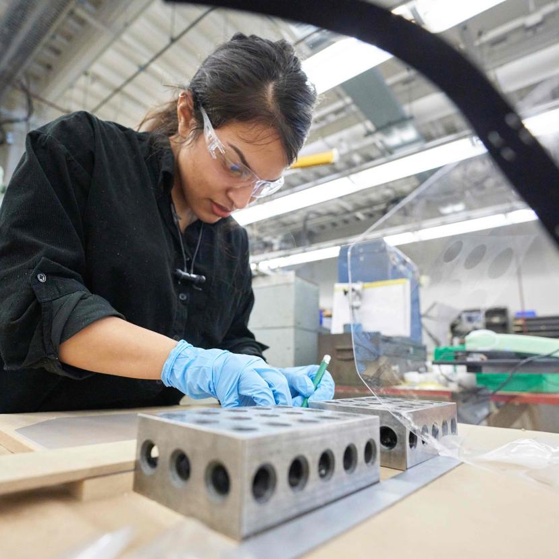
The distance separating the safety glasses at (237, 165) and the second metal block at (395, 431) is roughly 41.6 cm.
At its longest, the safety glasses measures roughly 14.9 cm.
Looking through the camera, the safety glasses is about 69.4 cm away.
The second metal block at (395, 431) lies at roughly 43.6 cm from the camera.
